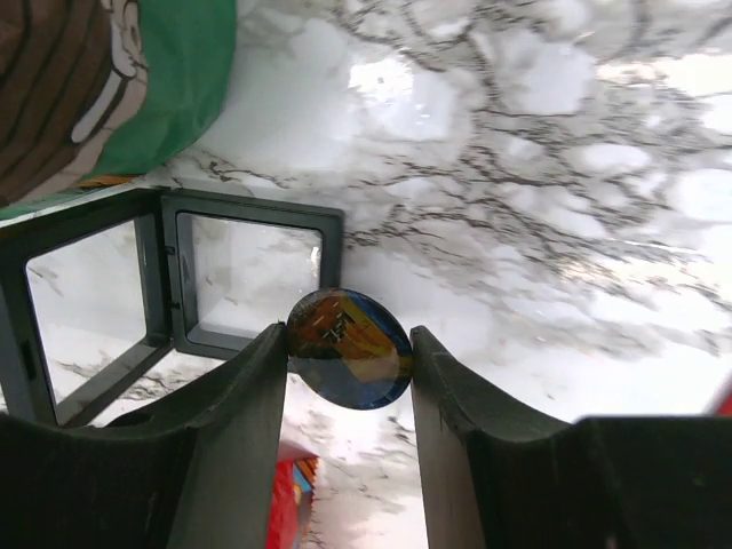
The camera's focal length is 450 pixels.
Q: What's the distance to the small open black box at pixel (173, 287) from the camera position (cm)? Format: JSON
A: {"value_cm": 18}
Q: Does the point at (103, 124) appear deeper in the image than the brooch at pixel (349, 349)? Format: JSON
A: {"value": false}
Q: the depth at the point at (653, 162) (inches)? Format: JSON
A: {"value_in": 6}
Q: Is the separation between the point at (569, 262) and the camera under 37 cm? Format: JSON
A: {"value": true}
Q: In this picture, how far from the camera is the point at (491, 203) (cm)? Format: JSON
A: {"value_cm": 16}
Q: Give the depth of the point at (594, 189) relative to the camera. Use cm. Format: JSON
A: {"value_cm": 15}
